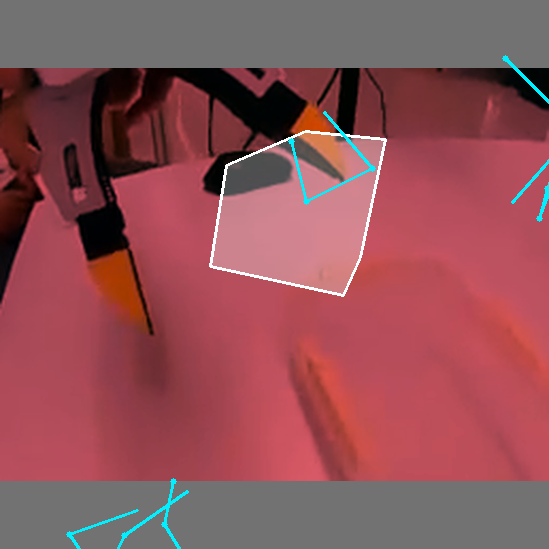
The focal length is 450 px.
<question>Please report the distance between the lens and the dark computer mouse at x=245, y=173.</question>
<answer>499 mm</answer>
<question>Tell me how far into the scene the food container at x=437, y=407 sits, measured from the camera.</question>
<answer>269 mm</answer>
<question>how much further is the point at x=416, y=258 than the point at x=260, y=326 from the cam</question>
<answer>63 mm</answer>
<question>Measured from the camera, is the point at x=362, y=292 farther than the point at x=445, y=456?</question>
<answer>yes</answer>
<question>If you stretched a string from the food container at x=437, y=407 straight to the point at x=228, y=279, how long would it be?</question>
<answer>199 mm</answer>
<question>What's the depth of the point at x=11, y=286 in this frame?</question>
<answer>399 mm</answer>
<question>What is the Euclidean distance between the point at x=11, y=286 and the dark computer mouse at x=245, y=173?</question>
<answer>277 mm</answer>
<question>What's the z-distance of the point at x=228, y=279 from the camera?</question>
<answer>380 mm</answer>
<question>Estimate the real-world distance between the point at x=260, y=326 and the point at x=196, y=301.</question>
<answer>62 mm</answer>
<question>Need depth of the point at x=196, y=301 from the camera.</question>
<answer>361 mm</answer>
